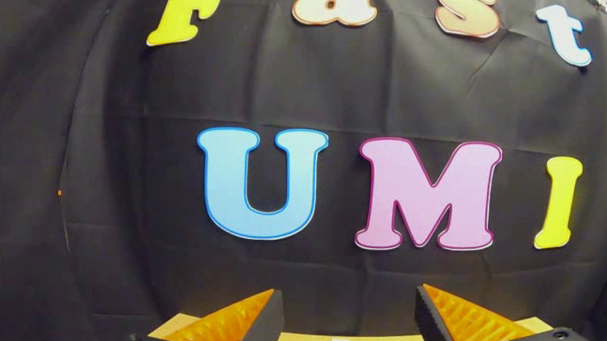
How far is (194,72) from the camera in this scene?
2.510 ft

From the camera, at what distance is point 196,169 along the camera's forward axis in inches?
30.50

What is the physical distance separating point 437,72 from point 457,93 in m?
0.077

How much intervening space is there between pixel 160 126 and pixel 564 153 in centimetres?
114.7

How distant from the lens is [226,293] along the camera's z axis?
0.786 meters

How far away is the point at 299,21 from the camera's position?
0.721m

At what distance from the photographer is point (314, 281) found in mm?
742

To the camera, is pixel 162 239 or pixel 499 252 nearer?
pixel 499 252

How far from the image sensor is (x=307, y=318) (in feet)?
2.481

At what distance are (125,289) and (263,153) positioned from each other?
2.375ft

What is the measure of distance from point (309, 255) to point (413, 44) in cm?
67.0

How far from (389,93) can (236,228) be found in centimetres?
54.6

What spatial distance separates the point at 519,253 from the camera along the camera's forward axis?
2.087 feet

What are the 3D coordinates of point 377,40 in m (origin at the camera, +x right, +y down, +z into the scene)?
(0.180, -0.378, 0.683)

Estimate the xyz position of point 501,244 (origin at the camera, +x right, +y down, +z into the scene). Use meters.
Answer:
(0.514, 0.231, 0.644)

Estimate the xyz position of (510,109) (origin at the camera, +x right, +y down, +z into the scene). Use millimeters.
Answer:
(521, -179, 615)

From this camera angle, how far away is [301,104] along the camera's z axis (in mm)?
726

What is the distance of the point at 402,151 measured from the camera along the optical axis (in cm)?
67.9

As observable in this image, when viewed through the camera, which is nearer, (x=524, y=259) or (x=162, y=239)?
(x=524, y=259)

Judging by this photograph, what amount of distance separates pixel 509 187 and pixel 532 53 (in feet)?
1.438
